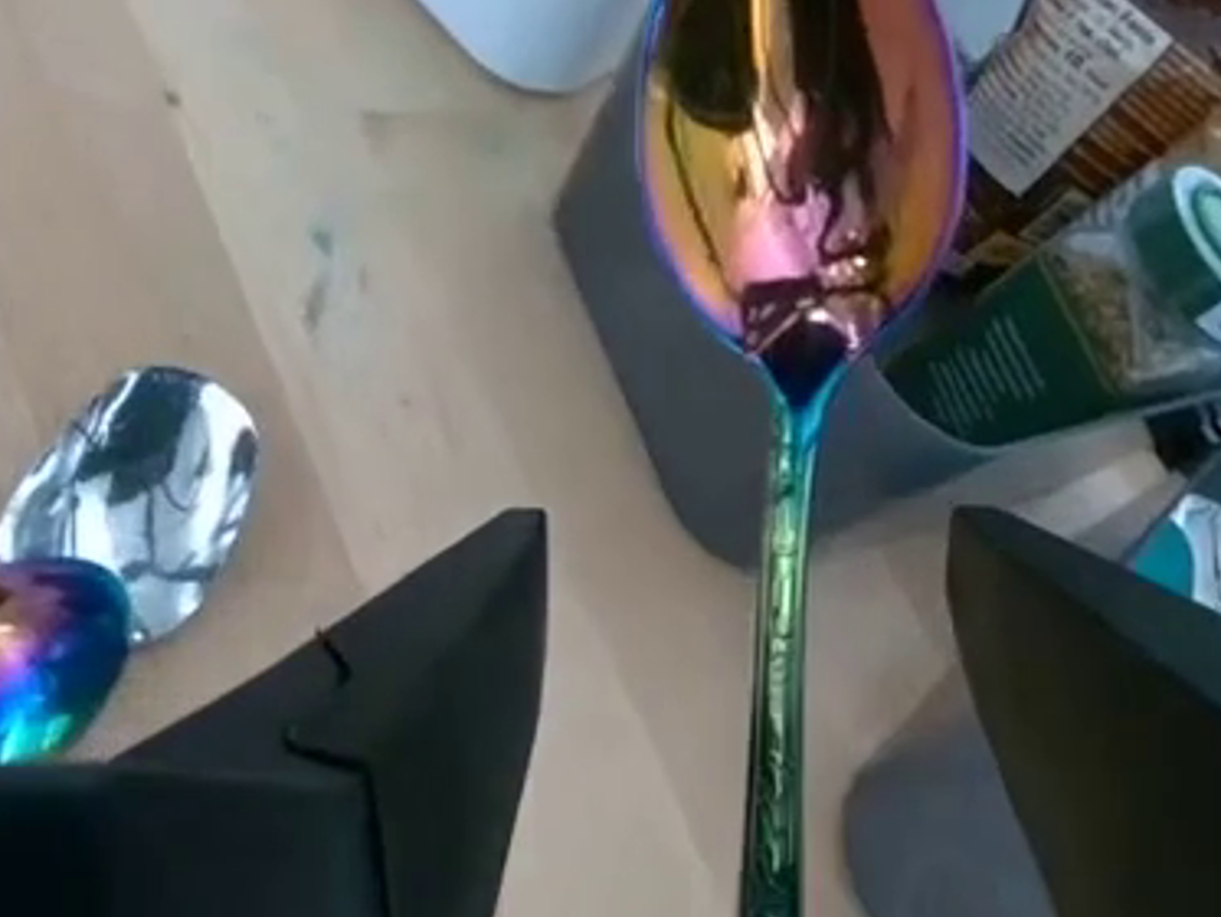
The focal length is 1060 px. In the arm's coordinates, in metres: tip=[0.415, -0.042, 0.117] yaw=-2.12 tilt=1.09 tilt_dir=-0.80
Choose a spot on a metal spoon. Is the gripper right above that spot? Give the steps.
Metal spoon: pixel (132, 496)
Where the gripper would land: (416, 829)
Error right in the image ≈ -0.064 m
Error up in the image ≈ 0.041 m
Image right, in the arm's axes = (cos(yaw), sin(yaw)) = (cos(-2.12), sin(-2.12)) = (-0.522, -0.853)
Image up, in the arm's axes = (-sin(yaw), cos(yaw)) = (0.853, -0.522)
Move = error right × image right + error up × image up = -0.064 × (-0.522, -0.853) + 0.041 × (0.853, -0.522) = (0.068, 0.033) m
New position = tip + move = (0.415, -0.042) + (0.068, 0.033) = (0.483, -0.009) m
Distance to move = √(0.068² + 0.033²) = 0.076 m
Lined up (within 0.02 m)? 0.076 ≥ 0.02, so no
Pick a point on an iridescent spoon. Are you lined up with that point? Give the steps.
Iridescent spoon: pixel (803, 152)
Where the gripper would land: (416, 829)
Error right in the image ≈ -0.007 m, ignoring height (the point only appears right of the landing spot because of the viewpoint)
Error up in the image ≈ 0.031 m
Image right, in the arm's axes = (cos(yaw), sin(yaw)) = (cos(-2.12), sin(-2.12)) = (-0.522, -0.853)
Image up, in the arm's axes = (-sin(yaw), cos(yaw)) = (0.853, -0.522)
Move = error right × image right + error up × image up = -0.007 × (-0.522, -0.853) + 0.031 × (0.853, -0.522) = (0.030, -0.010) m
New position = tip + move = (0.415, -0.042) + (0.030, -0.010) = (0.445, -0.052) m
Distance to move = √(0.030² + (-0.010)²) = 0.032 m
Lined up (within 0.02 m)? 0.032 ≥ 0.02, so no
